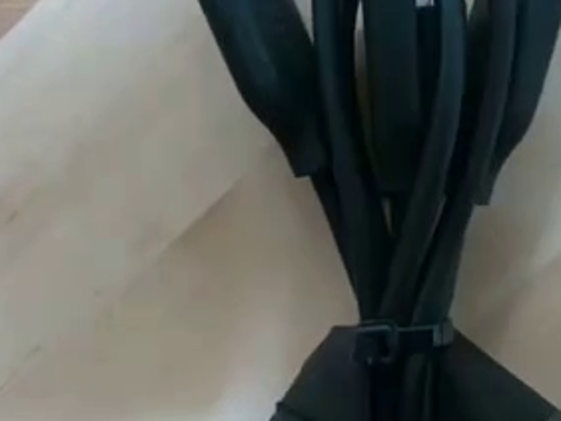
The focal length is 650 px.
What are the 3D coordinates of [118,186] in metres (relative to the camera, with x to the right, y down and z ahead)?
(-0.028, -0.004, 0.116)

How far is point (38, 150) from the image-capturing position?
119 millimetres

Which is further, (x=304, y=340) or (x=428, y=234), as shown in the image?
(x=304, y=340)

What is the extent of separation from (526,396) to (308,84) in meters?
0.053

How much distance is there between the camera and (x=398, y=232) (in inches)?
3.76

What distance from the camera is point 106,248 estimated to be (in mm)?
118

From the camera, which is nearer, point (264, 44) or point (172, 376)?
point (264, 44)

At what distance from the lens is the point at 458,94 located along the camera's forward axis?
0.089 meters

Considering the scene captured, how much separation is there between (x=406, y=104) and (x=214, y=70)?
36 millimetres

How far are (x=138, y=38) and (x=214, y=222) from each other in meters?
0.033

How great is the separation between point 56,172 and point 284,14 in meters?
0.050

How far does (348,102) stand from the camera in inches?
3.77

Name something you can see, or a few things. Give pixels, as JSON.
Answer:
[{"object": "black cable", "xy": [390, 126]}]

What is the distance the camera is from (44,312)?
12.1 cm

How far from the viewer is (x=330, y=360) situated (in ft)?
0.297

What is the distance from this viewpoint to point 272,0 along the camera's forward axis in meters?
0.096

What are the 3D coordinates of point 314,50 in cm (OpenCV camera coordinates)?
(0.5, -2.4, 9.8)
